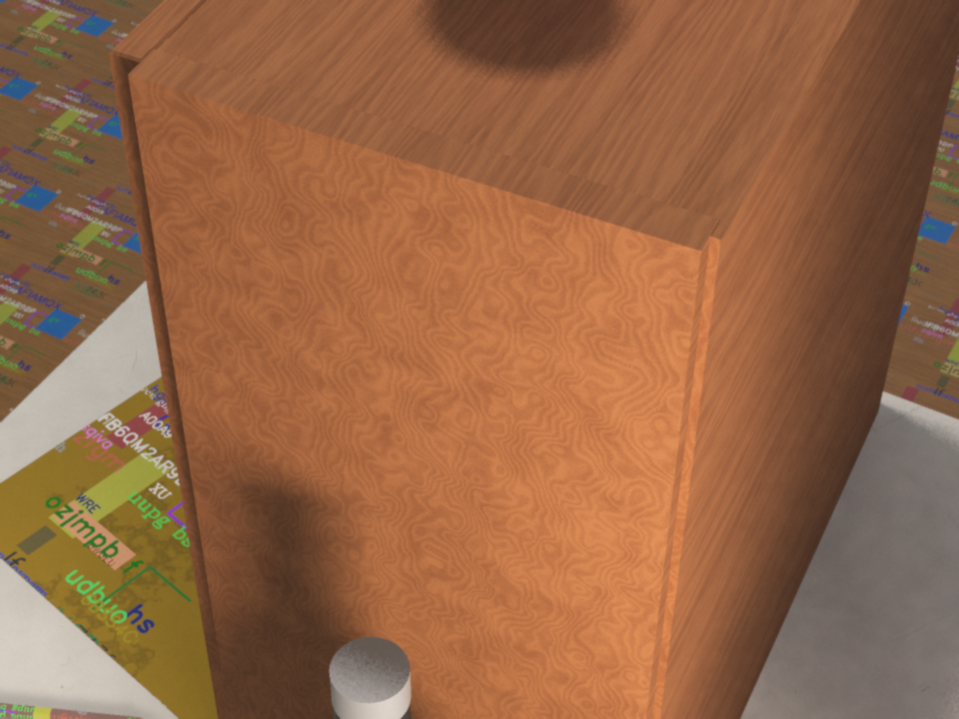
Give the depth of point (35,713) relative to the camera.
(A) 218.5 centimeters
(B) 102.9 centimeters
(B) 102.9 centimeters
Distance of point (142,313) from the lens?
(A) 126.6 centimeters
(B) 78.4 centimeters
(A) 126.6 centimeters
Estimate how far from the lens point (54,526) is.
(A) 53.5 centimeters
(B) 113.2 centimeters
(B) 113.2 centimeters
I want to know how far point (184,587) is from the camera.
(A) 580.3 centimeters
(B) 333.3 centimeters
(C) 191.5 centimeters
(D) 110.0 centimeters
(D) 110.0 centimeters
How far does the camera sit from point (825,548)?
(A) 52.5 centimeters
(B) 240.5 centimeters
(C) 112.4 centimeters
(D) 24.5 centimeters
(C) 112.4 centimeters
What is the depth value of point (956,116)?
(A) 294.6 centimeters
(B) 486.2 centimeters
(A) 294.6 centimeters
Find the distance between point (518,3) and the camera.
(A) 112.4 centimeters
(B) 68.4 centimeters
(B) 68.4 centimeters
